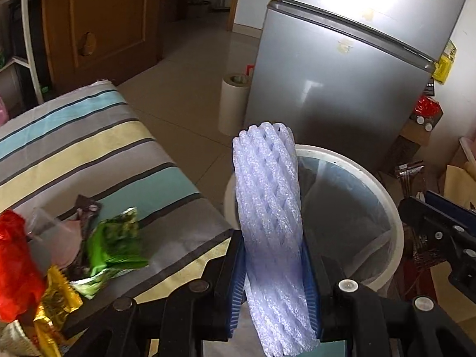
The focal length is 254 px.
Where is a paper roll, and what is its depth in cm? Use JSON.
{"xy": [233, 101], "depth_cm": 98.0}
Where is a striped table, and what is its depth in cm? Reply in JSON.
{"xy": [70, 139], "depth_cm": 24.3}
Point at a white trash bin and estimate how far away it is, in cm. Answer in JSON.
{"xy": [384, 208], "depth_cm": 35.0}
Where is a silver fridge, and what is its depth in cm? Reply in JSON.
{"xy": [360, 27], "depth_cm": 54.3}
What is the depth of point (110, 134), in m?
0.27
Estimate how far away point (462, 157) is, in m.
1.00
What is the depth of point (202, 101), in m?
1.27
